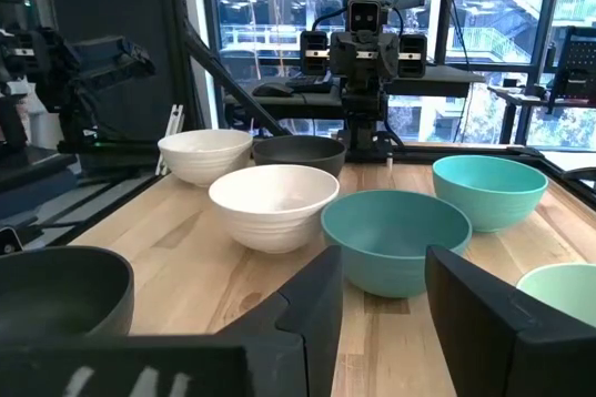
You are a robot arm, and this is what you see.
> Tool tip moves 51 cm along its heading. Still short of the white bowl located at (272, 197) afterwards? Write 1 for yes and 0 for no.
0
> Does the end effector have to travel left to line up with the white bowl located at (272, 197)? Write 1 for yes and 0 for no.
1
